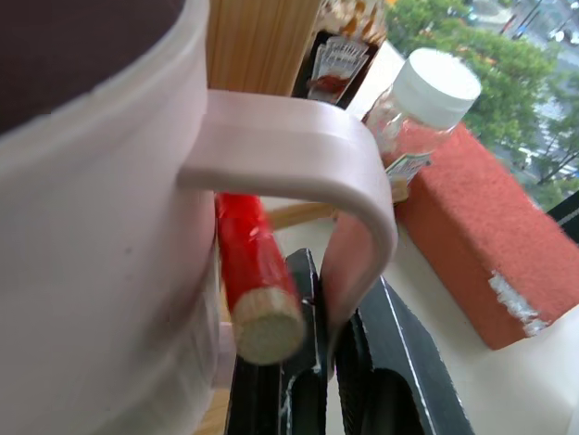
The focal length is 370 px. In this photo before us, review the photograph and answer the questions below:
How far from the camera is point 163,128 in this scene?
4.9 centimetres

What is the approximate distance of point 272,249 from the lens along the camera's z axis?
0.212 feet

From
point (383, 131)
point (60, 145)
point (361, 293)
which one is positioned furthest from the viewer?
point (383, 131)

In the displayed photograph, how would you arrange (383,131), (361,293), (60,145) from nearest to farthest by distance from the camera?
(60,145), (361,293), (383,131)

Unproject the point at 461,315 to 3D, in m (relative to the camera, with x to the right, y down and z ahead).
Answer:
(0.131, 0.075, 0.278)

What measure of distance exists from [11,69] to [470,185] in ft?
0.990

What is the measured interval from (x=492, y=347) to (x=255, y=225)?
269mm

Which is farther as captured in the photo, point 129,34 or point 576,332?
point 576,332

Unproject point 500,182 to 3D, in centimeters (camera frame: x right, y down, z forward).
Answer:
(17.5, -2.9, 30.4)

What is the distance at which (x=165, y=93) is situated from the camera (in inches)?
1.88

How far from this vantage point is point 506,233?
0.269 m

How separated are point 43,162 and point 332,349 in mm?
56

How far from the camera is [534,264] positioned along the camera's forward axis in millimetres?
258

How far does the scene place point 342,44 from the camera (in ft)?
1.020

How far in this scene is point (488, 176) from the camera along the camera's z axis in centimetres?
30.5

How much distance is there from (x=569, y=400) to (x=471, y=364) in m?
0.073

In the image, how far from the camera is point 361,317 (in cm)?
6.4

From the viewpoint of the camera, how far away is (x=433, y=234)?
0.928 feet

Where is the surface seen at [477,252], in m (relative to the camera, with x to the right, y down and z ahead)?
(0.131, 0.025, 0.256)

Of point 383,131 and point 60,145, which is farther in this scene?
point 383,131

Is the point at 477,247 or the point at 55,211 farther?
the point at 477,247

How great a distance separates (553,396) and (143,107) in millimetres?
326
